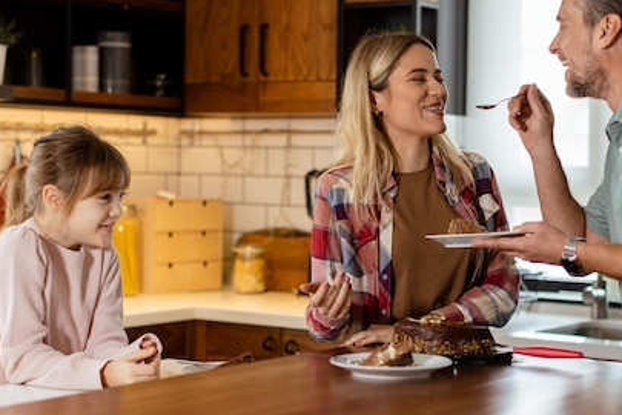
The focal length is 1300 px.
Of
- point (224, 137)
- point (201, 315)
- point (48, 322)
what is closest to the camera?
point (48, 322)

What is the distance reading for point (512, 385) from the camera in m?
2.15

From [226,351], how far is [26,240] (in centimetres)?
166

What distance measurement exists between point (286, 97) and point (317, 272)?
69.6 inches

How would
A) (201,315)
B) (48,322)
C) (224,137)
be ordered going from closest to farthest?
(48,322) → (201,315) → (224,137)

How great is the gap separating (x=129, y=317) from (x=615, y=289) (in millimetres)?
1609

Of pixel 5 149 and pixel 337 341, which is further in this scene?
pixel 5 149

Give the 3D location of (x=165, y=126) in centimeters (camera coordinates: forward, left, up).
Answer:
(541, 60, 33)

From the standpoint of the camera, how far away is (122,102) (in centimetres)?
481

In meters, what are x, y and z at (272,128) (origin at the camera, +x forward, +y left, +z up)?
(5.17, 0.15, 0.31)

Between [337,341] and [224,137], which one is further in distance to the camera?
[224,137]

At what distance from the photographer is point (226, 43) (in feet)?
16.2

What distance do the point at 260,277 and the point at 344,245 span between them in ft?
6.42

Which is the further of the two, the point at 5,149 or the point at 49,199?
the point at 5,149

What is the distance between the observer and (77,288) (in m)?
2.96

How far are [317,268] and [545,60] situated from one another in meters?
1.87

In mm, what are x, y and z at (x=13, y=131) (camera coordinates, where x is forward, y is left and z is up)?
(4717, 1066, 272)

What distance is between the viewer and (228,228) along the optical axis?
210 inches

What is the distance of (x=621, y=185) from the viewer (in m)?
2.51

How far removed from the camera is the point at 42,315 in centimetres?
285

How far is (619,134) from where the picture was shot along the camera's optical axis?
2.54 m

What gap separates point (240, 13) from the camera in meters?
4.90

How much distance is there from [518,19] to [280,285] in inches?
52.9
